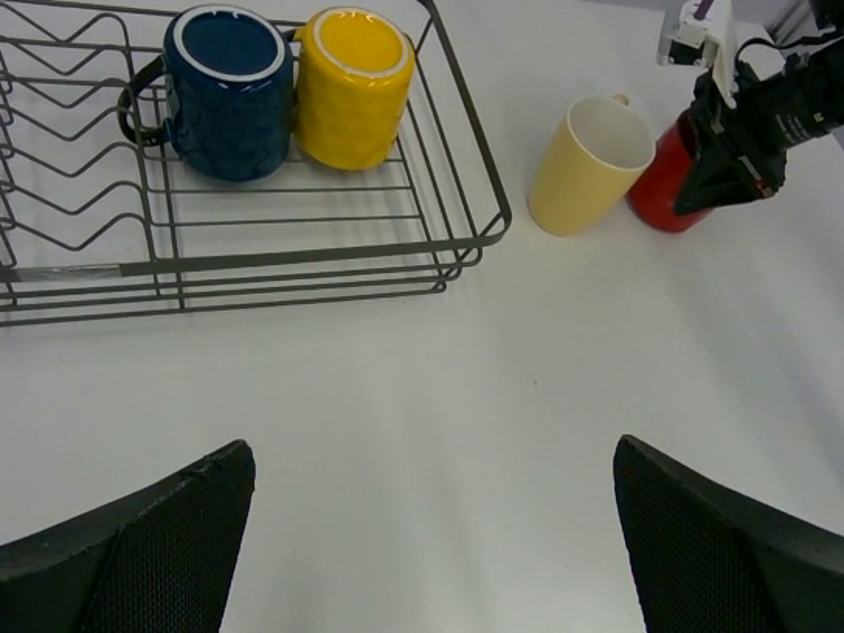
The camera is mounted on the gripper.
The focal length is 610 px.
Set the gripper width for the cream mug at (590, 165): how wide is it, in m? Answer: 0.076 m.
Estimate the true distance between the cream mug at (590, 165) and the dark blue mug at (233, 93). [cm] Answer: 26.6 cm.
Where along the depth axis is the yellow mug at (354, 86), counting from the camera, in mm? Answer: 424 mm.
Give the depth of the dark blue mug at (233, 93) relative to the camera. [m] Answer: 0.390 m.
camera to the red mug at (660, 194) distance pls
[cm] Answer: 56.8 cm.
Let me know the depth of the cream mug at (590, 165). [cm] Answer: 47.3 cm.
